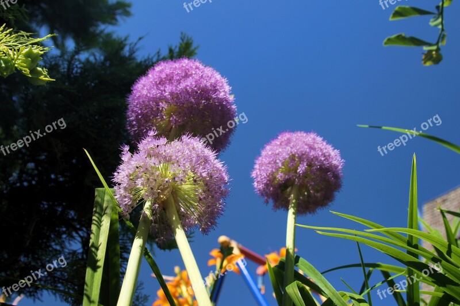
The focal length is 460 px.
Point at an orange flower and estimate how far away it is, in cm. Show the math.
Location: (271, 260)
Opposite edges: (257, 273), (296, 249)
Apparent size = sqrt((296 - 257)**2 + (273 - 249)**2) = 46 px
True size ~ 10.6 cm
Depth = focal length * true size / apparent size = 460 * 10.6 / 46 = 106.0 cm
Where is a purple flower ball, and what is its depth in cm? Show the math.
Location: (173, 180)
Opposite edges: (118, 167), (225, 197)
Apparent size = sqrt((225 - 118)**2 + (197 - 167)**2) = 111 px
True size ~ 12.1 cm
Depth = focal length * true size / apparent size = 460 * 12.1 / 111 = 50.1 cm
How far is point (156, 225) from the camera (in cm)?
50.8
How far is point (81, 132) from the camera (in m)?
1.081
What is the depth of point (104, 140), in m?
1.085
